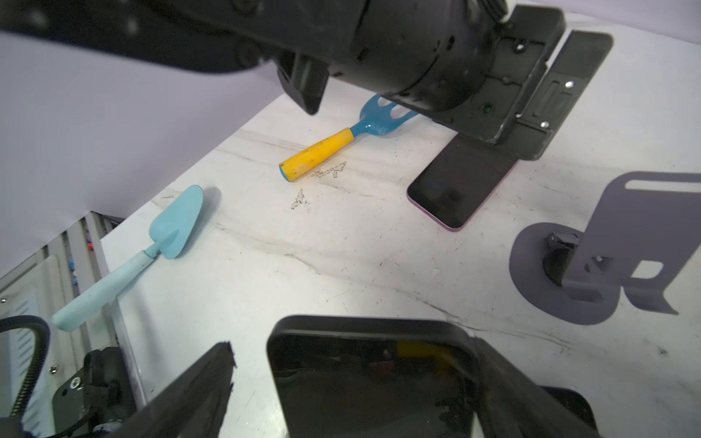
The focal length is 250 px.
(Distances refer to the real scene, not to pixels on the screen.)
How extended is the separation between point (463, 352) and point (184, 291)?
0.31 m

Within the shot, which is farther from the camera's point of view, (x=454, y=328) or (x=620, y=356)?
(x=620, y=356)

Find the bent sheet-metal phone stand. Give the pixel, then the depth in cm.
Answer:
[626, 243], 15.4 cm

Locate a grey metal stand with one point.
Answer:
(644,219)

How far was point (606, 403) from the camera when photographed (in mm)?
181

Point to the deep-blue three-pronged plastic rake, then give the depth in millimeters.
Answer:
[322,150], 310 millimeters

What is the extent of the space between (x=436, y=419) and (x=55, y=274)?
490mm

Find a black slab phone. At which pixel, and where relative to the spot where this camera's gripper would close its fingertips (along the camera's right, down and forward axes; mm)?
(371, 386), offset (8, 4, -11)

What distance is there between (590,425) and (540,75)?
0.729 feet

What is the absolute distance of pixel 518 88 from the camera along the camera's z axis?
5.36 inches

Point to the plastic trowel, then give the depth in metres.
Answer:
(153,249), 0.305 metres

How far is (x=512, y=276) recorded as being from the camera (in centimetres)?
22.7

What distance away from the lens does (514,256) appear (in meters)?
0.23

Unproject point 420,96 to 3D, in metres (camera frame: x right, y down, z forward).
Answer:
(0.040, -0.059, 0.133)

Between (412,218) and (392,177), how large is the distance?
56 mm

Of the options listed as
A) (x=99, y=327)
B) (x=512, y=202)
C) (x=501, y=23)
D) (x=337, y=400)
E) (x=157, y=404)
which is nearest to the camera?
(x=157, y=404)

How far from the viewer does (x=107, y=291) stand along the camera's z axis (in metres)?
0.28

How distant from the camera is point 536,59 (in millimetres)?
129

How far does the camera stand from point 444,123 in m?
0.17

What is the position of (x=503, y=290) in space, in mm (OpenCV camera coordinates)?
(144, 65, 224)

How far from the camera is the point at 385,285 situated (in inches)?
9.68

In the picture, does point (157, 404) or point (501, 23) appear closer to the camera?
point (157, 404)
